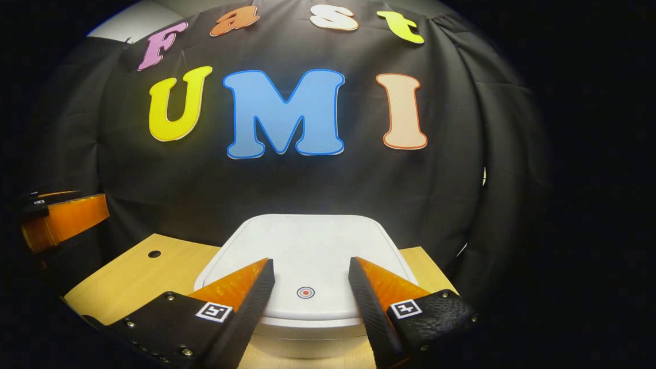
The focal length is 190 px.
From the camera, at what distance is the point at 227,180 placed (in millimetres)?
459

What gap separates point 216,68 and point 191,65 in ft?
0.388

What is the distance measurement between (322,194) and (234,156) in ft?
0.883

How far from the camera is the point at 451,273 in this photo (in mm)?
631

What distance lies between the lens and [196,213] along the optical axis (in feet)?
1.531

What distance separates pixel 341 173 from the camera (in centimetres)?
49.9

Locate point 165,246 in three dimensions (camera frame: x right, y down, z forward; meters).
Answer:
(-0.552, 0.246, 0.411)

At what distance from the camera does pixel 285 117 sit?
43.7cm

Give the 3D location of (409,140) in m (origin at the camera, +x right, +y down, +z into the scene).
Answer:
(0.246, -0.148, 0.502)

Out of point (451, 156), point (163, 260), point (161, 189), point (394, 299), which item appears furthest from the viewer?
point (451, 156)

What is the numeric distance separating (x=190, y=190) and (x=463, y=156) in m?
0.941

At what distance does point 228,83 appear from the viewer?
0.386 m

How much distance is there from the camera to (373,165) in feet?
1.663

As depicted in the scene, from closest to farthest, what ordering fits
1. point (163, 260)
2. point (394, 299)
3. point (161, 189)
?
point (394, 299), point (163, 260), point (161, 189)

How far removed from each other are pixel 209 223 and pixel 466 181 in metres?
0.932

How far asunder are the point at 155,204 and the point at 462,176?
1.132m

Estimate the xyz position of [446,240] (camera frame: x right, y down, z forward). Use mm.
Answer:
(510, 264, 628)

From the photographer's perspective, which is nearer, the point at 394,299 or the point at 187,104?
the point at 394,299

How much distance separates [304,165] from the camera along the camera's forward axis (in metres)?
0.478

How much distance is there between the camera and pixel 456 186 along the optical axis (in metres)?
0.569

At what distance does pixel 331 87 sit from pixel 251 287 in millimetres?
506

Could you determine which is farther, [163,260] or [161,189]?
[161,189]
